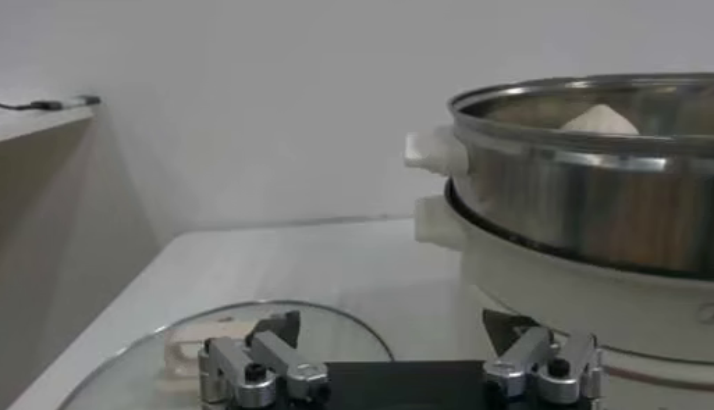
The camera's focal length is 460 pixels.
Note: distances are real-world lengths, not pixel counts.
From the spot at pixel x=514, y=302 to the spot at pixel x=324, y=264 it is 334 millimetres.
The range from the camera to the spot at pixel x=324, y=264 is 600 millimetres.
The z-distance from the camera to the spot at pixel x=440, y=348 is 422 millimetres.
